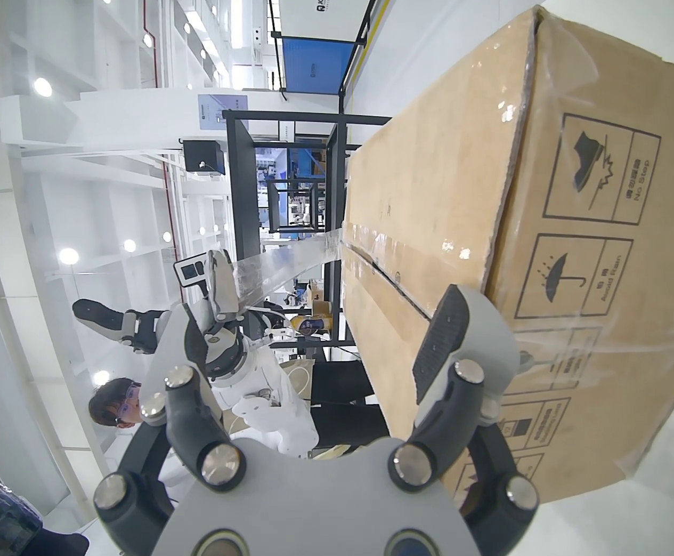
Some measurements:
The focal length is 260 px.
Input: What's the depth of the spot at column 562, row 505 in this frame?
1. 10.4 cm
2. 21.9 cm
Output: 2.
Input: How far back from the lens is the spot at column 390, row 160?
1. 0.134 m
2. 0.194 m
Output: 2.
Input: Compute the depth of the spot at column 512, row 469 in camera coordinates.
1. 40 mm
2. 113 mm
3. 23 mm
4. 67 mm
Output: 4.
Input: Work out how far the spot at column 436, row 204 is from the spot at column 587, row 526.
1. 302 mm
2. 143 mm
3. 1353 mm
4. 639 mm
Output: 1.
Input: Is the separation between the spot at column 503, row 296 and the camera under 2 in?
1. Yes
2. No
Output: 2.
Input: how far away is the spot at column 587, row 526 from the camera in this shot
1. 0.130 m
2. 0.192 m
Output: 2.
